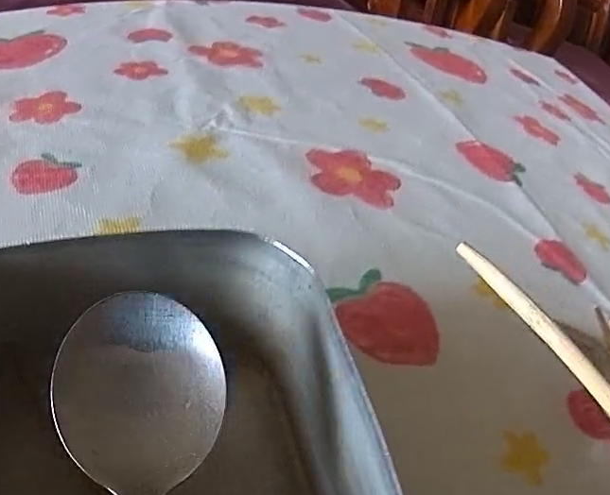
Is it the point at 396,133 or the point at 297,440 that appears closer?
the point at 297,440

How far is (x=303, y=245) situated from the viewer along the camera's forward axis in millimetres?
269

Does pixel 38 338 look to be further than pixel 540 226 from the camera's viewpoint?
No

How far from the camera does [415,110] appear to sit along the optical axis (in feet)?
1.389

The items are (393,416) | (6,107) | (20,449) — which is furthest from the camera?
(6,107)

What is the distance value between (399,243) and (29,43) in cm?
32.4

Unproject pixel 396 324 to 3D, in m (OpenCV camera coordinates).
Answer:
(0.039, 0.031, 0.245)

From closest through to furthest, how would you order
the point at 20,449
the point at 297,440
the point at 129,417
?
the point at 129,417
the point at 20,449
the point at 297,440

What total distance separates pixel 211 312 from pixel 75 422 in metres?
0.074

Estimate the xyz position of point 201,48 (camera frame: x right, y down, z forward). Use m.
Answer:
(-0.069, -0.158, 0.433)

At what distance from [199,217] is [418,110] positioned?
22.5cm

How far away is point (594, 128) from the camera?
1.771 ft

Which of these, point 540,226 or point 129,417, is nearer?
point 129,417

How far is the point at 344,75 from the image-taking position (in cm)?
44.4

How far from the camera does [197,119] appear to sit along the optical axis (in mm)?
341

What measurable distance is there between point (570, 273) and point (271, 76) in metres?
0.237

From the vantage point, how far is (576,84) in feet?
2.127

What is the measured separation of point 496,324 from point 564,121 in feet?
1.130

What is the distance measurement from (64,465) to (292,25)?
0.457 meters

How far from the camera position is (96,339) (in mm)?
135

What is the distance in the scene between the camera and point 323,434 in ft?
0.547

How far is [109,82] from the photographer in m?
0.366

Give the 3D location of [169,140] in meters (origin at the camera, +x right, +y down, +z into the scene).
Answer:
(-0.072, -0.062, 0.318)
